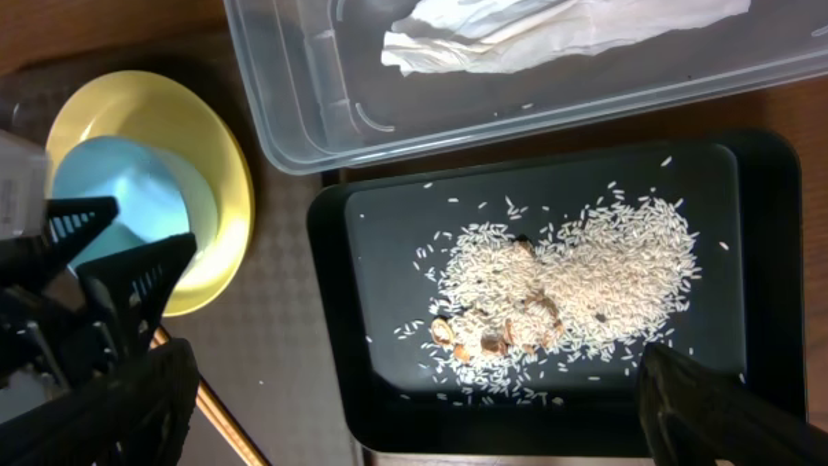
The gripper tips — how far from the plate seen at (135, 106)? Round it. Answer in a sentence.
It's 34 centimetres.
How much distance separates the camera from the chopstick seen at (209, 403)? Round it. Answer in a sentence.
The camera is 38 centimetres from the chopstick seen at (209, 403).
Measure the sideways offset of the white napkin seen at (516, 18) from the jaws. Round it. Tell me briefly.
For the white napkin seen at (516, 18): 6 centimetres right.
For alignment with the chopstick seen at (209, 403), what lateral step should the arm take? Round it. Tell me briefly.
17 centimetres left, more or less.
For the next grasp on the black tray seen at (376, 219), shift left or shift right? Tell me briefly.
My answer: left.
Estimate how much forward motion is left before the fingertips draw even with the white napkin seen at (516, 18). Round it. Answer in a sentence.
It's 20 centimetres.
